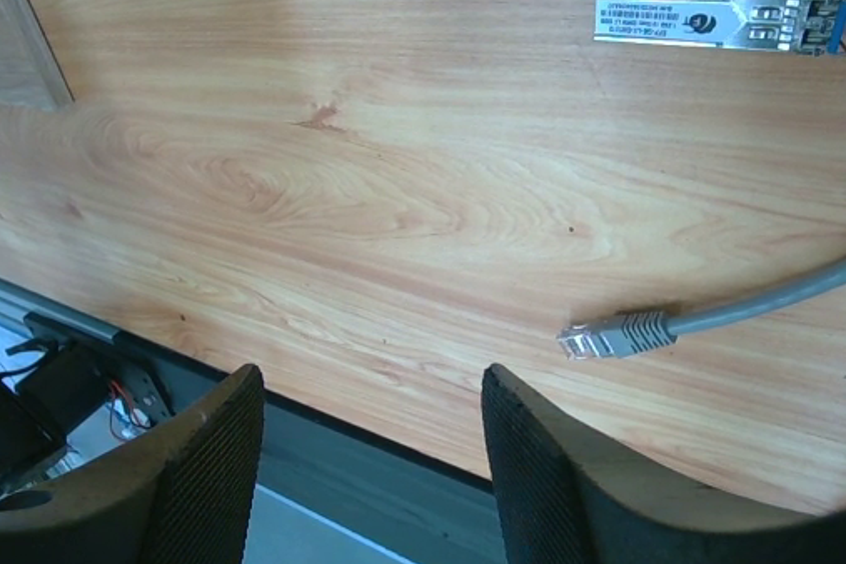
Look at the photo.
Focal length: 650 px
Query: i need the depth for the small silver transceiver module at x=791, y=17
No need to be exact. Spell it out.
Result: six inches
Query: State whether the small silver transceiver module at x=791, y=17 appears left or right of the gripper.
Result: right
